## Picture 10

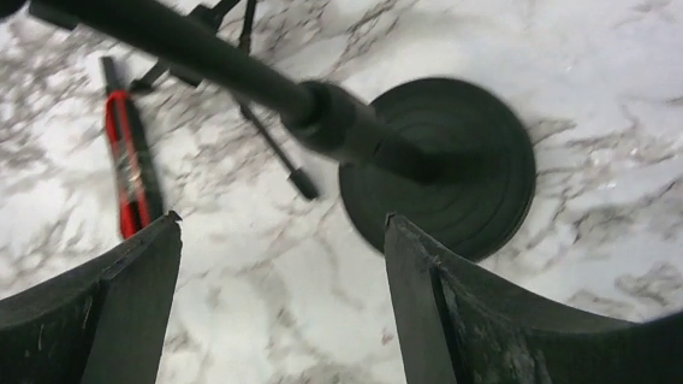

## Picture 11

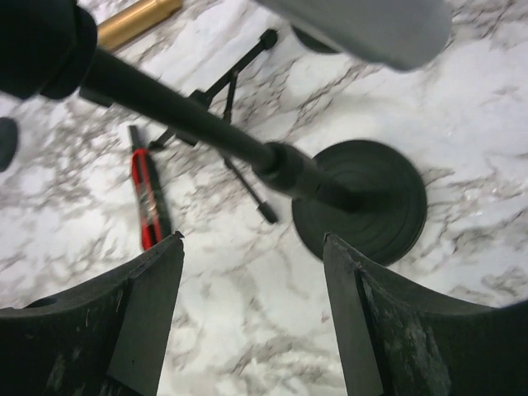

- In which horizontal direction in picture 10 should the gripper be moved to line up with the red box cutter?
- Left.
